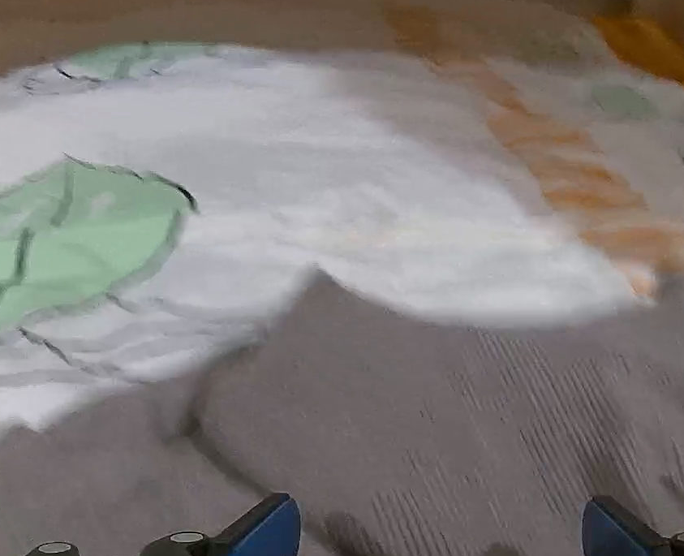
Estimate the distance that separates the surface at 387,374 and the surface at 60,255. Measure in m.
The distance separating the surface at 387,374 and the surface at 60,255 is roughly 0.240 meters.
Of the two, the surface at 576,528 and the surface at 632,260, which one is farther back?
Of the two, the surface at 576,528 and the surface at 632,260, the farther is the surface at 632,260.
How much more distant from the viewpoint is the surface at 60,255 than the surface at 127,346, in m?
Along the depth axis, the surface at 60,255 lies beyond the surface at 127,346 by 0.075 meters.
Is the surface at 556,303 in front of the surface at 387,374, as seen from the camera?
no
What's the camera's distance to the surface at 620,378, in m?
The distance from the camera to the surface at 620,378 comes out to 0.218 meters.
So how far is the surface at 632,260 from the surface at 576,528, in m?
The surface at 632,260 and the surface at 576,528 are 0.263 meters apart.
